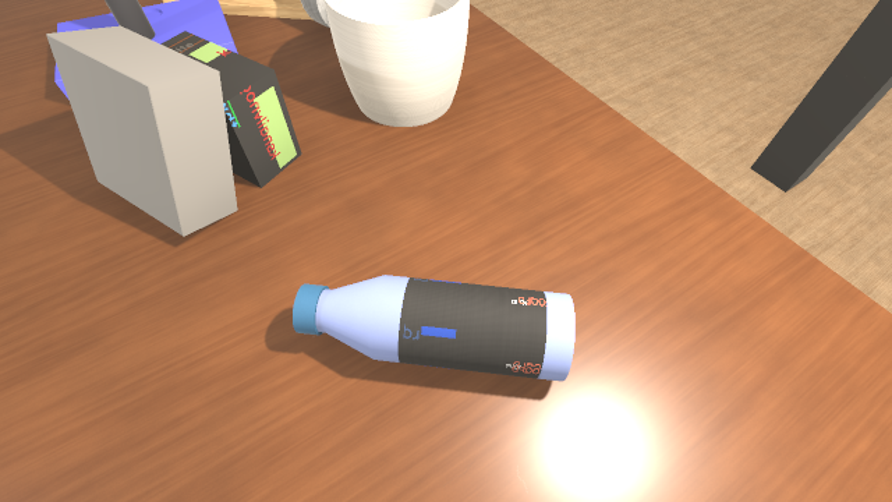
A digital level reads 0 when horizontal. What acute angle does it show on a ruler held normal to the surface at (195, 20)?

90 degrees

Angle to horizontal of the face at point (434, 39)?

89 degrees

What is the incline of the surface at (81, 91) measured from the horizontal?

72 degrees

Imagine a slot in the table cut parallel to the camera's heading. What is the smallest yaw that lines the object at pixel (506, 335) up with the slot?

84 degrees

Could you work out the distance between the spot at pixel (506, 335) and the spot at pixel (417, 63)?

8.9 in

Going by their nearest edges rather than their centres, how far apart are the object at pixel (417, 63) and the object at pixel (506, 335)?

6.8 in

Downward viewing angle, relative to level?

55 degrees

